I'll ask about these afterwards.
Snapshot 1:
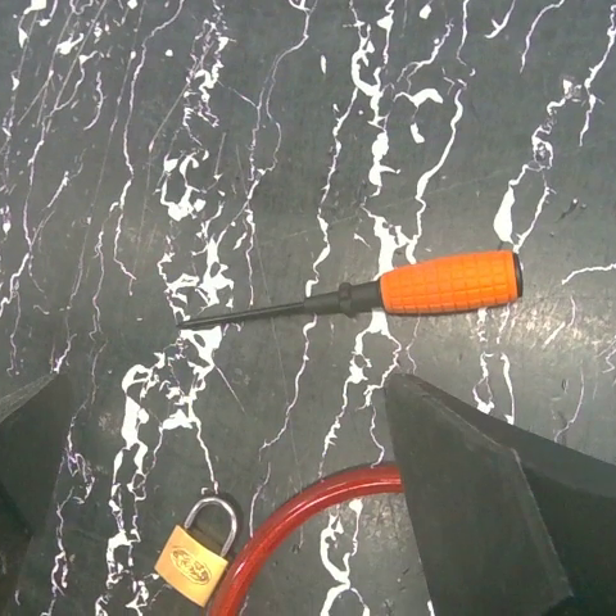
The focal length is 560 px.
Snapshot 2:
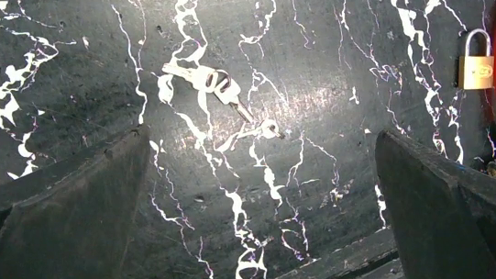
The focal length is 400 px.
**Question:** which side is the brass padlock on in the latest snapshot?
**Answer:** right

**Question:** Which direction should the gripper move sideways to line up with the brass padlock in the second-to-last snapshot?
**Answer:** left

